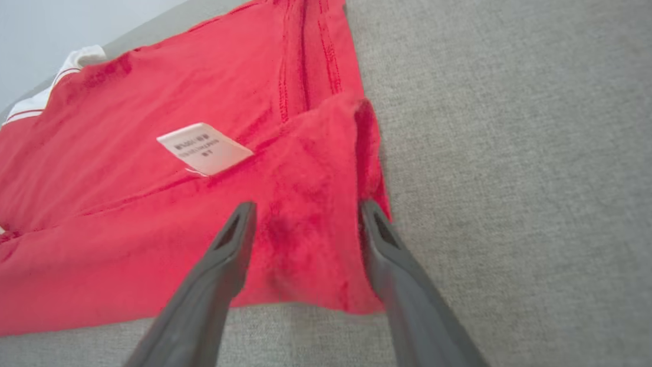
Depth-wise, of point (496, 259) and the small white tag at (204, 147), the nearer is point (496, 259).
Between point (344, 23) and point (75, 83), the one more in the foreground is point (344, 23).
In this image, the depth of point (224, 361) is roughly 115 millimeters.
